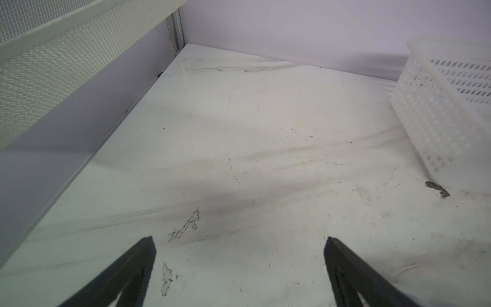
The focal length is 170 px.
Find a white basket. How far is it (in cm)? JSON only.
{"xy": [440, 100], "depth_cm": 24.0}
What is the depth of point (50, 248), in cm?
19.9
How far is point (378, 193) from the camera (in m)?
0.255
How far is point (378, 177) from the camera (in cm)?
26.9
